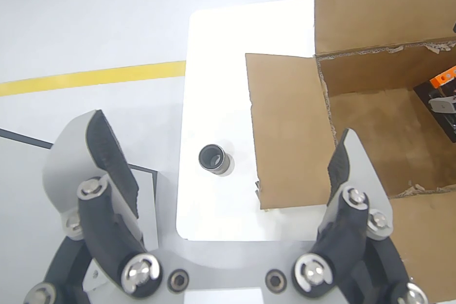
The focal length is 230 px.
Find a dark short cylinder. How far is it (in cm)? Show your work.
Pixel: (213, 159)
Endpoints: (204, 169), (223, 150)
Apparent size = √((223 - 204)² + (169 - 150)²) = 27 px
Real size ≈ 5.0 cm
Distance = focal length × real size / apparent size = 230 × 5.0 / 27 = 42.6 cm
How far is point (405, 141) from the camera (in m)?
0.470
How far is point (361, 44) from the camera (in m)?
0.371
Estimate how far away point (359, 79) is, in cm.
46.1
